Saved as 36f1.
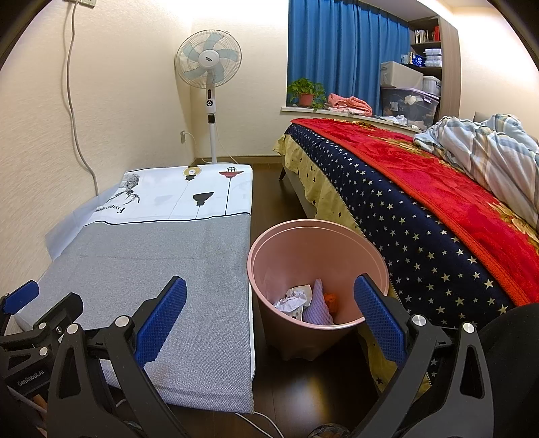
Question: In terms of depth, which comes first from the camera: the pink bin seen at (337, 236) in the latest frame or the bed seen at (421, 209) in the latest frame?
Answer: The bed

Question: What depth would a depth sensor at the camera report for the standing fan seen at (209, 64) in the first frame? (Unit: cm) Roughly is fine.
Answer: ~99cm

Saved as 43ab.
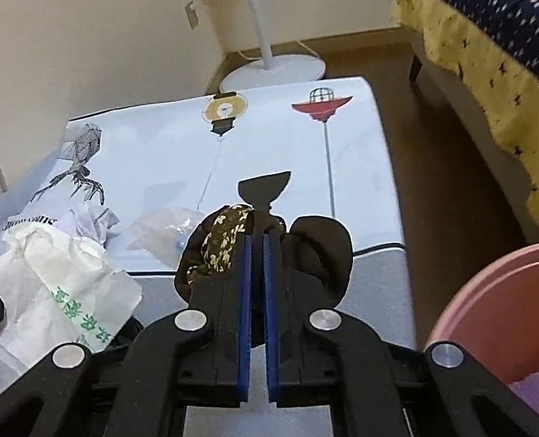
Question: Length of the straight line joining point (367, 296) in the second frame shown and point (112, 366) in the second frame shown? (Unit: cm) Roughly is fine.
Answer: ~22cm

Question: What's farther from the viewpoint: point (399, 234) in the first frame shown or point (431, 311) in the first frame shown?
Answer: Point (399, 234) in the first frame shown

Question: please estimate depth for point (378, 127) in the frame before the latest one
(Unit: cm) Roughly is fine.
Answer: ~163cm

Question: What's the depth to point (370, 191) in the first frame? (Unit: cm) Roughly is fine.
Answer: ~37cm

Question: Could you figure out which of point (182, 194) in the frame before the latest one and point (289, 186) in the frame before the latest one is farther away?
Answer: Point (289, 186) in the frame before the latest one

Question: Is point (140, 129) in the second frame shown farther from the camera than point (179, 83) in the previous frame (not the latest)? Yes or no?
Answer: No

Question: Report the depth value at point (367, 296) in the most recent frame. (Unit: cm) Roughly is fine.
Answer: ~27cm

